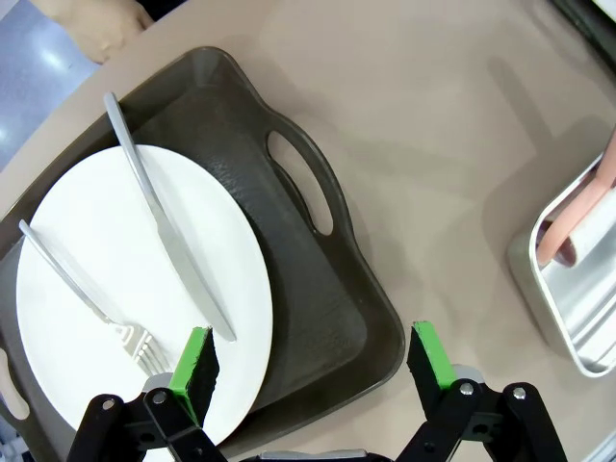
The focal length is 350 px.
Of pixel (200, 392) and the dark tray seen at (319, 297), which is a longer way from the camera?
The dark tray seen at (319, 297)
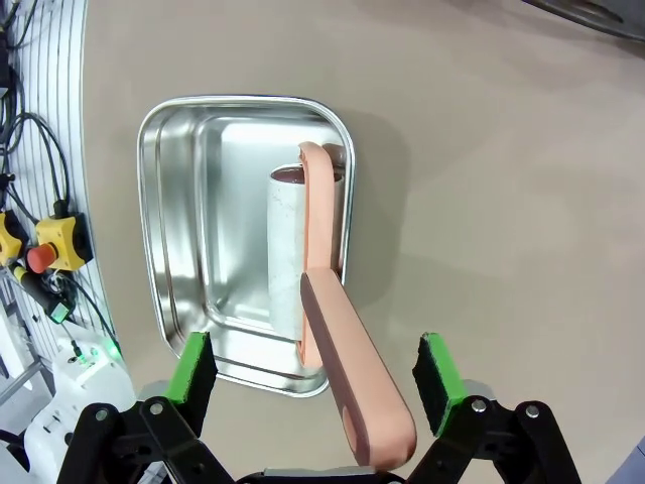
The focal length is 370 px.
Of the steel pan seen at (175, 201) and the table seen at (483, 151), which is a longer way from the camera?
The steel pan
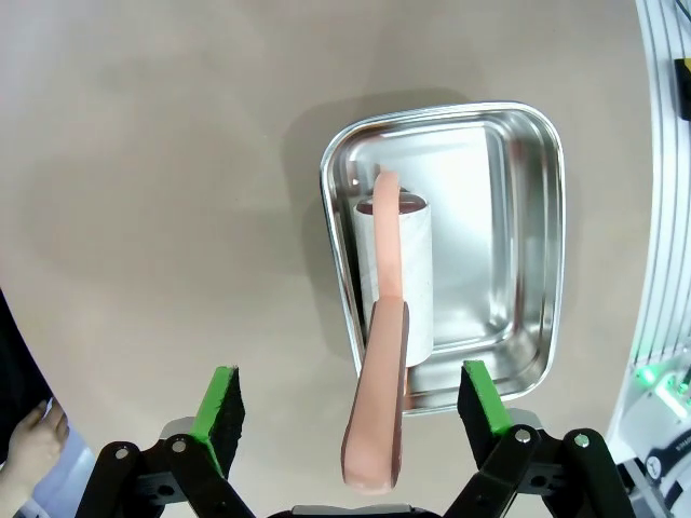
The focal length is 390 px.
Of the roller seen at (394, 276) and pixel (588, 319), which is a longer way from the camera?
Pixel (588, 319)
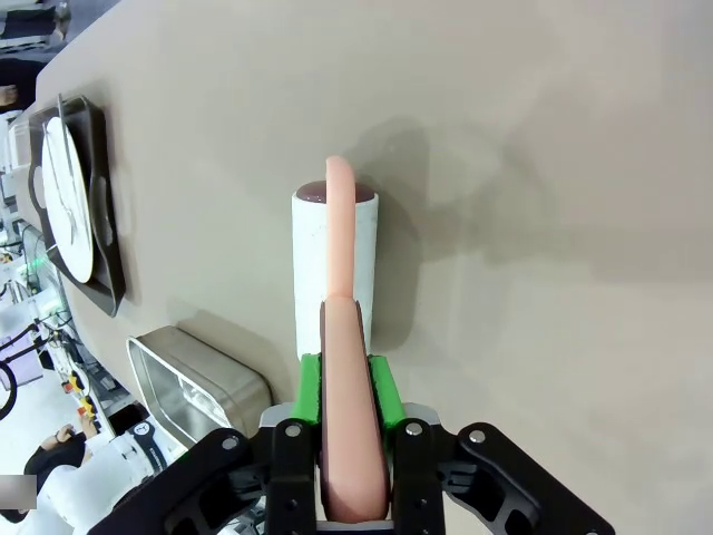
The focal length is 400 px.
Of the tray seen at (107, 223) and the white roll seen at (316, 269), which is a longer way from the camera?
The tray
